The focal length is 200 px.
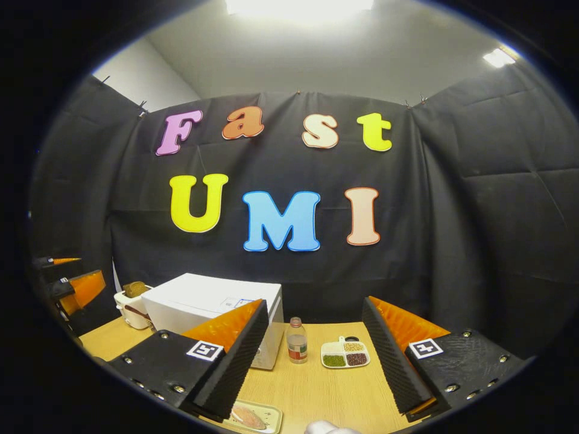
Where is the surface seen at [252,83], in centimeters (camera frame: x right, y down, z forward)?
(-47.6, -167.4, 162.2)

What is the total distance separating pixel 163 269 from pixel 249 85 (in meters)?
2.123

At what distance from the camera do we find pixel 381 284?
79.2cm

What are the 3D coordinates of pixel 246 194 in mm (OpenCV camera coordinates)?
(-203, -116, 880)

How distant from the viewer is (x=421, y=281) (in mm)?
765

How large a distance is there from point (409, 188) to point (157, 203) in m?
1.329

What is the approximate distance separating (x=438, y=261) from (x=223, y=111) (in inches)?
55.40

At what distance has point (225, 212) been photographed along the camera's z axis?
34.59 inches

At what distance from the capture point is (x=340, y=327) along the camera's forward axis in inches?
25.53

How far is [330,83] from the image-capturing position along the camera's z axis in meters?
1.461

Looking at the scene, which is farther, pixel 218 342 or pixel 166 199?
pixel 166 199

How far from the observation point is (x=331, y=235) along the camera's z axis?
843mm

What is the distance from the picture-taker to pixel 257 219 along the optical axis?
870 millimetres

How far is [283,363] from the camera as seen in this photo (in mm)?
436

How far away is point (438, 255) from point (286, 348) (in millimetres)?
748

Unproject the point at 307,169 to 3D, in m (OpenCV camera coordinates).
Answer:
(0.080, -0.253, 0.879)

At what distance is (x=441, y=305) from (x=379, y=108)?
4.073 ft

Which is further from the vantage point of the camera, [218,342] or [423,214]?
[423,214]

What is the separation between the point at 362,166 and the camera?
2.841 ft

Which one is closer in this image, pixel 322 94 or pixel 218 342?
pixel 218 342

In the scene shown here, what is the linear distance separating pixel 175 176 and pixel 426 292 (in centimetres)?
149.9
